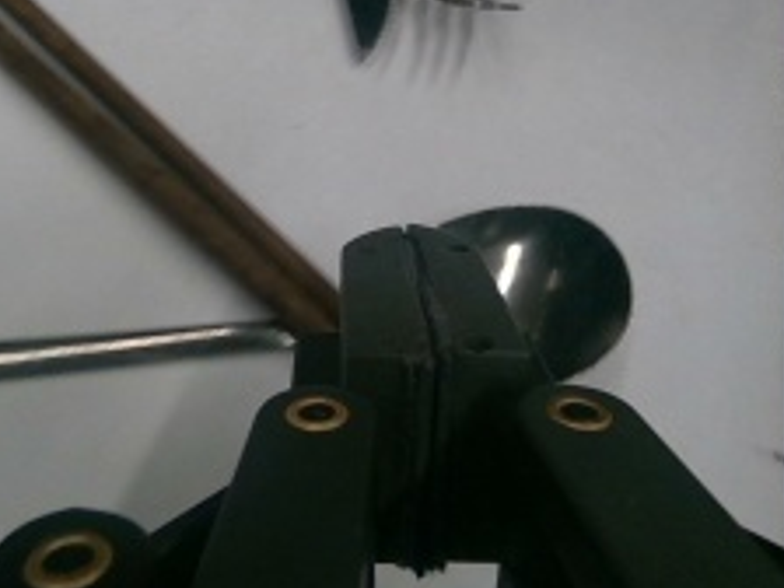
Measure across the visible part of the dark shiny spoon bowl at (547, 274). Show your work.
True size ≈ 2.9 cm
Edges: (509, 207), (610, 349)
Apparent size = √((610 - 509)² + (349 - 207)²) = 174 px
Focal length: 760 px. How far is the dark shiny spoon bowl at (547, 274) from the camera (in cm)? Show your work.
Distance = focal length · true size / apparent size = 760 · 2.9 / 174 = 12.7 cm
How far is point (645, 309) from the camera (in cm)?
15.6
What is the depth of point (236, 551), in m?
0.053
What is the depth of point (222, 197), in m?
0.145
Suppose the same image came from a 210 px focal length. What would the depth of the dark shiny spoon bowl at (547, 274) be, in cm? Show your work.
Distance = focal length · true size / apparent size = 210 · 2.9 / 174 = 3.5 cm
